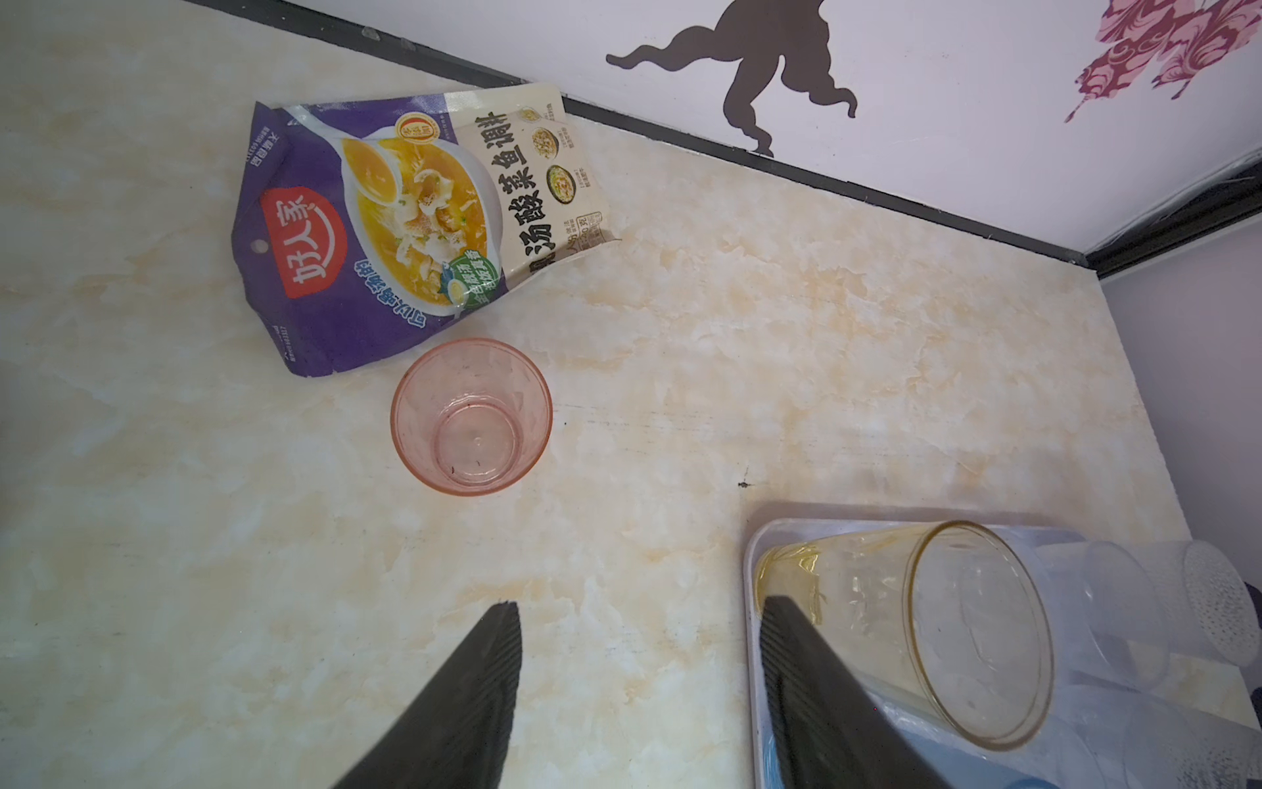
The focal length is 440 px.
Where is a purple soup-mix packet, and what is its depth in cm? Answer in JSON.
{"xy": [409, 204], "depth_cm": 30.2}
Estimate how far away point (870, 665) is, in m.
0.202
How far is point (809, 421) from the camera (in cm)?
37.1
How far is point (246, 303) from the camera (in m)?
0.264
